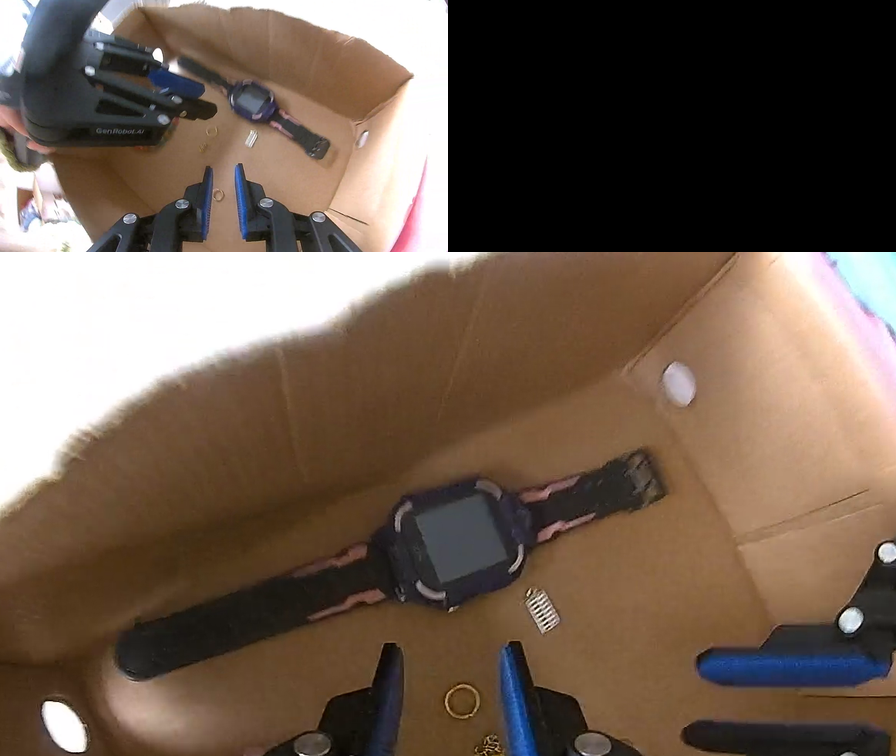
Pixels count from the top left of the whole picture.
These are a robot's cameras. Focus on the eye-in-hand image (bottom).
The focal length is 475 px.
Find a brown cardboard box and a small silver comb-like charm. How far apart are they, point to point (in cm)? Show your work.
Brown cardboard box: at (719, 482), depth ≈ 19.5 cm
Small silver comb-like charm: at (544, 611), depth ≈ 17.0 cm
Gap across the image ≈ 10.5 cm
Depth gap = 19.5 - 17.0 = 2.5 cm
Distance = sqrt(gap across the image^2 + depth gap^2) = sqrt(10.5^2 + 2.5^2) = 10.8 cm
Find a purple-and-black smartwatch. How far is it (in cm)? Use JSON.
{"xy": [456, 544], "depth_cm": 14.9}
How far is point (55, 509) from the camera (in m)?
0.07
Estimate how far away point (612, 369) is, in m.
0.20
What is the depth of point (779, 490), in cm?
16.6
